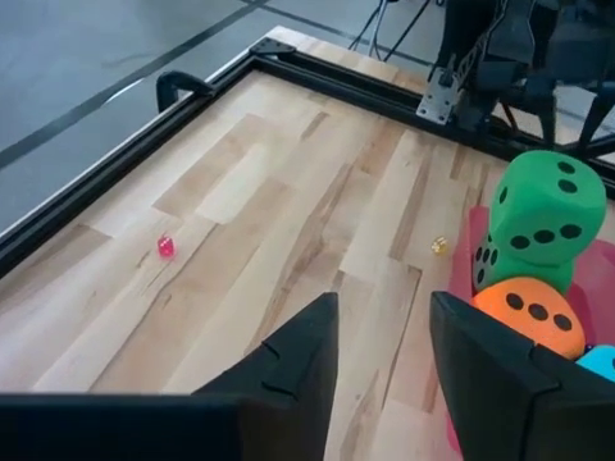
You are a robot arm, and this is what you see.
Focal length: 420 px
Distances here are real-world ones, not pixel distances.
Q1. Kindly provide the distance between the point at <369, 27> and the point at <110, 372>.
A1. Roughly 121.8 in

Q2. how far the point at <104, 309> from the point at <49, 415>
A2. Roughly 15.5 in

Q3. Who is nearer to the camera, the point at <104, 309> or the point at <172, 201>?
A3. The point at <104, 309>

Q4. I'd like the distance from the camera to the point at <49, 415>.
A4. Roughly 1.4 in

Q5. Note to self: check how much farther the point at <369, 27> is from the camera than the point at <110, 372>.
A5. Roughly 102.1 in

